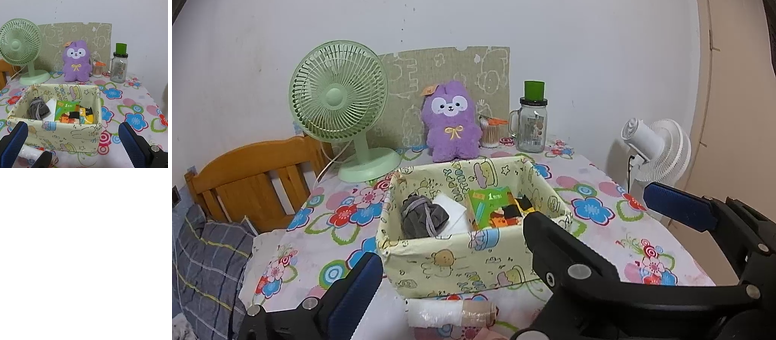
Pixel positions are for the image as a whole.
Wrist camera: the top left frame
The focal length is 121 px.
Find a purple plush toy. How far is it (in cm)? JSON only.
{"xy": [77, 61], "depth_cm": 56.1}
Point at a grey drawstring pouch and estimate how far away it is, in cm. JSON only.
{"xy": [37, 109], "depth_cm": 28.8}
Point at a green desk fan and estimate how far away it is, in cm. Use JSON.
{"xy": [20, 47], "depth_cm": 44.3}
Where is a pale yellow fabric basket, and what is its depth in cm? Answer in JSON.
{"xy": [54, 136], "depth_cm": 22.8}
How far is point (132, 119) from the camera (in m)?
0.342
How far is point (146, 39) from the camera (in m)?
0.562
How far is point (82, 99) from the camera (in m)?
0.350
